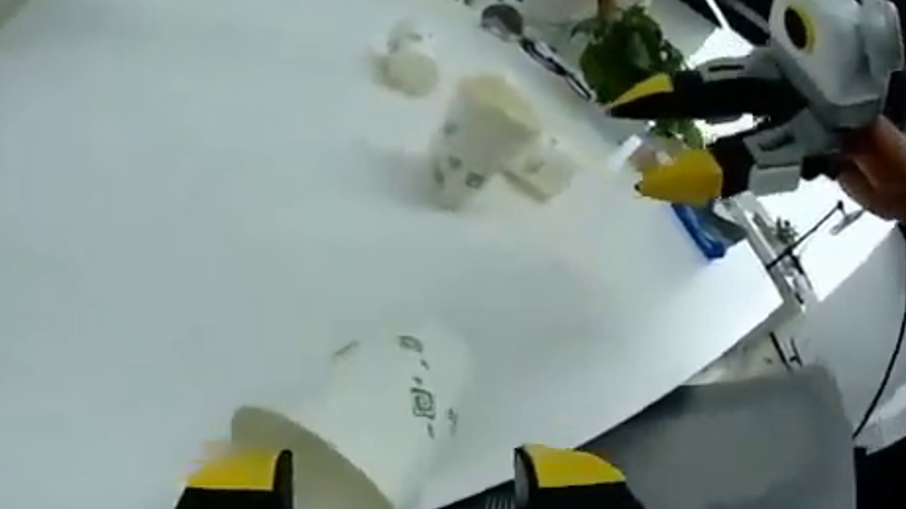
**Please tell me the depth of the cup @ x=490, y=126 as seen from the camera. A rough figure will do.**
Close to 0.27 meters.

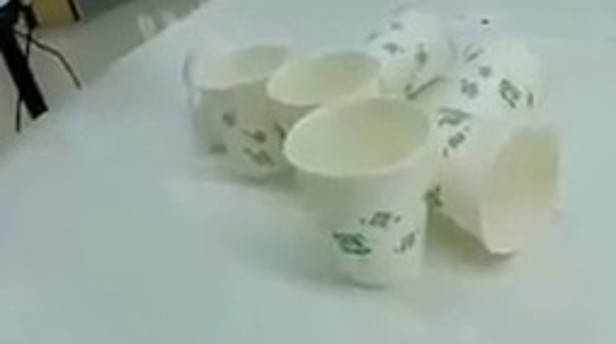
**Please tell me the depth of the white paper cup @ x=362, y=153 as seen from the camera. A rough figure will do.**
Close to 0.27 meters.

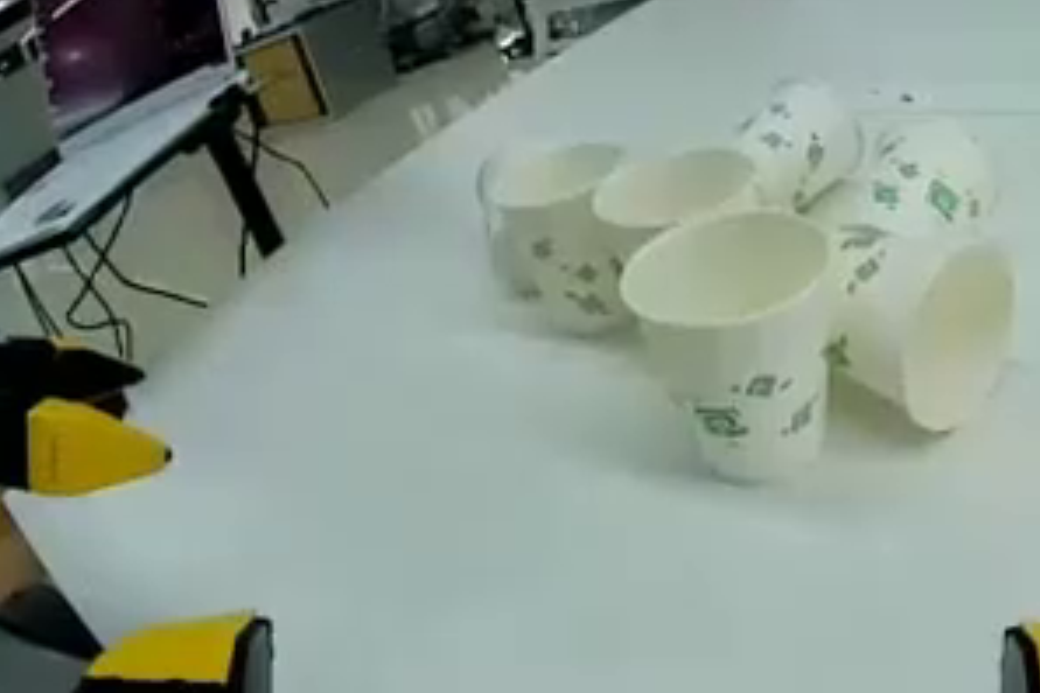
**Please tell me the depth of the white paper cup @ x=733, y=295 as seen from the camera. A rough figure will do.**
Close to 0.28 meters.

